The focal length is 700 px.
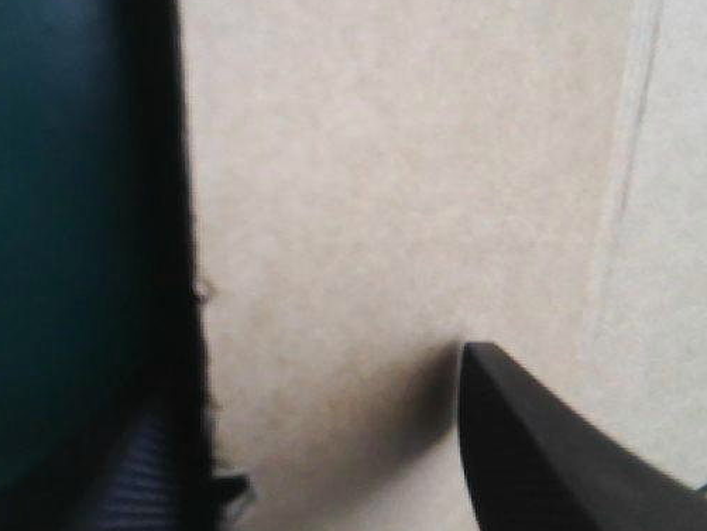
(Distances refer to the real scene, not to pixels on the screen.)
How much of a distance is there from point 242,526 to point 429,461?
0.038 m

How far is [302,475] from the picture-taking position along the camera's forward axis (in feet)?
0.386

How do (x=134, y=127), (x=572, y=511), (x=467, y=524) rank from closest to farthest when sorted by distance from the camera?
1. (x=572, y=511)
2. (x=134, y=127)
3. (x=467, y=524)

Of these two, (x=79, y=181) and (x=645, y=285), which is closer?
(x=79, y=181)

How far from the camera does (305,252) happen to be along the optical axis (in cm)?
10.3

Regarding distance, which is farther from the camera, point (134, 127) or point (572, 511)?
point (134, 127)

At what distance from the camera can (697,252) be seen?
0.608ft

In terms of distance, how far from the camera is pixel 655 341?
0.193 metres

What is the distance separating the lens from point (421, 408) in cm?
12.9

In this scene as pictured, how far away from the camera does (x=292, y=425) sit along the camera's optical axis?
0.113 m

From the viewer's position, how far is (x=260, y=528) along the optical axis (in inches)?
4.61

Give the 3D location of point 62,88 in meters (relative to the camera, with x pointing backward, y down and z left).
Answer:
(-0.098, -0.026, 0.042)

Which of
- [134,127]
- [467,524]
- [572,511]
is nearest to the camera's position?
[572,511]

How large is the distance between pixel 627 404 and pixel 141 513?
5.88 inches

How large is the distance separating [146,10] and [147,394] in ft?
0.181

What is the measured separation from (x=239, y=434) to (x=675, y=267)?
0.419ft

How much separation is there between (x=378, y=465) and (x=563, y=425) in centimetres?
4.4

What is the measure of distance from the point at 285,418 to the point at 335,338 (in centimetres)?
1.5

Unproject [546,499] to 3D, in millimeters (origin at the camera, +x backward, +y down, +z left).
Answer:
(-84, 27, -22)

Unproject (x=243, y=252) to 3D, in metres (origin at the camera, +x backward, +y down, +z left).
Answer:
(-0.097, -0.002, 0.015)

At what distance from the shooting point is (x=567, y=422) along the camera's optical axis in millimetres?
93

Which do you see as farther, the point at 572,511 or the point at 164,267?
the point at 164,267

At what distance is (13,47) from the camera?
0.307 ft
